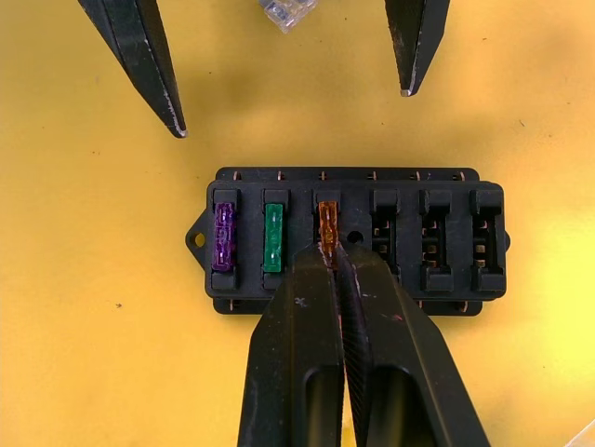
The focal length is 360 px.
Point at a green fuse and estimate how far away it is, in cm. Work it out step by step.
Location: (273, 237)
Opposite edges: (272, 272), (274, 203)
Size in the image = √((274 - 272)² + (272 - 203)²) = 69 px
Physical size ≈ 1.9 cm
Distance = focal length · physical size / size in the image = 360 · 1.9 / 69 = 9.9 cm
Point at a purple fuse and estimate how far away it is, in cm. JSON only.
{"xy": [224, 237], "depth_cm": 10.1}
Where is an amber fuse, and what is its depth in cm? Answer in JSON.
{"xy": [326, 216], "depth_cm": 10.4}
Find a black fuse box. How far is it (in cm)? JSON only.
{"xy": [437, 279], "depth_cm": 10.0}
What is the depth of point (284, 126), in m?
0.14
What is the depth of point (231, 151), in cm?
13.4
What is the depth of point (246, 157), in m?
0.13
